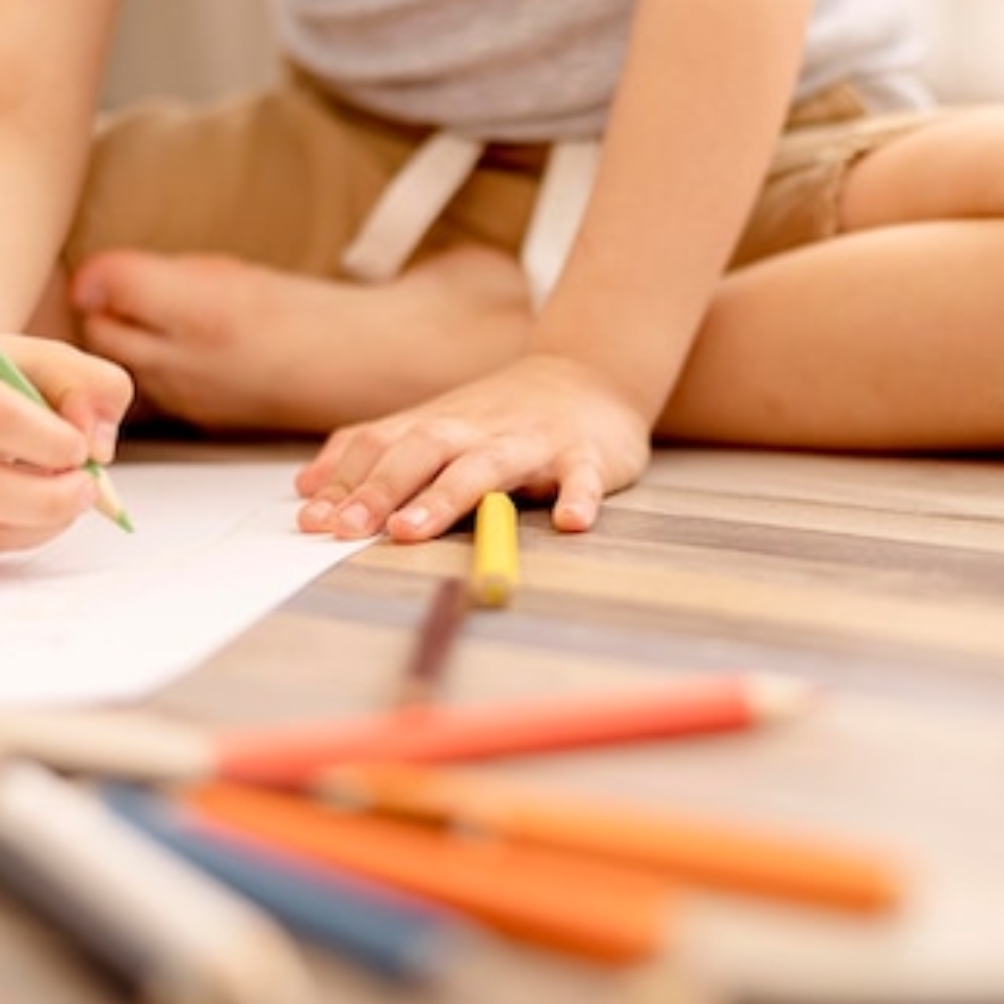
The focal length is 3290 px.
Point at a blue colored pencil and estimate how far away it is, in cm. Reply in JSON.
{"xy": [307, 893], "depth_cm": 76.1}
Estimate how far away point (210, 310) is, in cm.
130.6
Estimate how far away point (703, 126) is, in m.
1.185
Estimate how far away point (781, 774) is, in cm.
85.3
